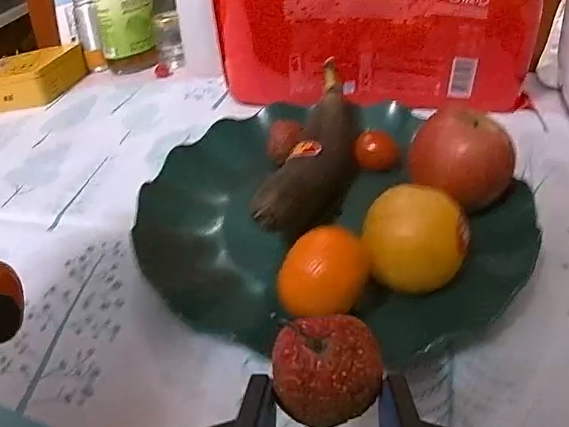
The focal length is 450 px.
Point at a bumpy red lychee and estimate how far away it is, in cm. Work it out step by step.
Position in the image: (326, 368)
Edges: (272, 377), (384, 367)
Apparent size = √((384 − 272)² + (377 − 367)²) = 112 px
Physical size ≈ 3.1 cm
Distance from the camera = focal length × physical size ÷ apparent size = 450 × 3.1 ÷ 112 = 12.5 cm
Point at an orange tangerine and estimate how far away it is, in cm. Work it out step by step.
Position in the image: (322, 270)
Edges: (278, 271), (369, 271)
Apparent size = 369 − 278 = 91 px
Physical size ≈ 4.1 cm
Distance from the camera = focal length × physical size ÷ apparent size = 450 × 4.1 ÷ 91 = 20.3 cm
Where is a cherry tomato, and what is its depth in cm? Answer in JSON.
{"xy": [374, 149], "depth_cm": 29.9}
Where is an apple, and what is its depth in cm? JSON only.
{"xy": [462, 159], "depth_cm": 24.3}
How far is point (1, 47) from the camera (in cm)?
112.6
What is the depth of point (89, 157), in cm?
35.2
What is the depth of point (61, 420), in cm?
18.5
